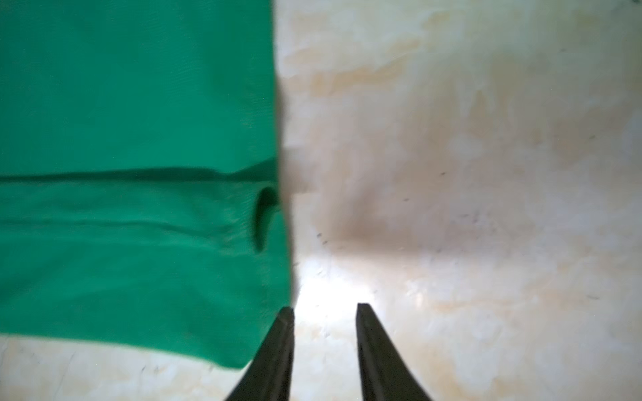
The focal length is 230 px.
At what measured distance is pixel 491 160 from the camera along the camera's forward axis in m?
0.115

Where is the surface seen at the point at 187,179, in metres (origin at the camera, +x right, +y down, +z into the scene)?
(-0.078, -0.012, 0.134)

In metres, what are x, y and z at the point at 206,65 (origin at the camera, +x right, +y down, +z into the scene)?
(-0.064, -0.071, 0.126)

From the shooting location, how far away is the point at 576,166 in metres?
0.110

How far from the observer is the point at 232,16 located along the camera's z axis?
0.121 metres

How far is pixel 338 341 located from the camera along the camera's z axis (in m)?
0.142

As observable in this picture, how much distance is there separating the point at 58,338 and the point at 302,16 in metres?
0.266

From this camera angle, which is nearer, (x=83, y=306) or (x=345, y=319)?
(x=345, y=319)

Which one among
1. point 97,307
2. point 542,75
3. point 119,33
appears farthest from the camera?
point 97,307

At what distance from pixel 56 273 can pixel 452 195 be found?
257mm

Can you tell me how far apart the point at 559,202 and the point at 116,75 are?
9.90 inches

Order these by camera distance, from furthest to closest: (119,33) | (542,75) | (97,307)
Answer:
(97,307), (119,33), (542,75)

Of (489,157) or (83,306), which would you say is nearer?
(489,157)

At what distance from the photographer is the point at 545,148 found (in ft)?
0.364

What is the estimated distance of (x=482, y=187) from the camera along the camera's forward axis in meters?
0.118

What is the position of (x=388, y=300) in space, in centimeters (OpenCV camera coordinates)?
(4.0, 5.5, 13.4)

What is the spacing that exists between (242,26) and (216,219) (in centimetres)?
10.0

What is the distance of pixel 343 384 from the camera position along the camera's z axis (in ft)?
0.480

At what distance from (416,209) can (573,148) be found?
79 mm

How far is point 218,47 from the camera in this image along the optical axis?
0.124 meters

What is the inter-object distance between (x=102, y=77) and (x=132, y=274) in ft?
0.376

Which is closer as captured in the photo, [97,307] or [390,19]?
[390,19]

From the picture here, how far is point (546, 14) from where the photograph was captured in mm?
103
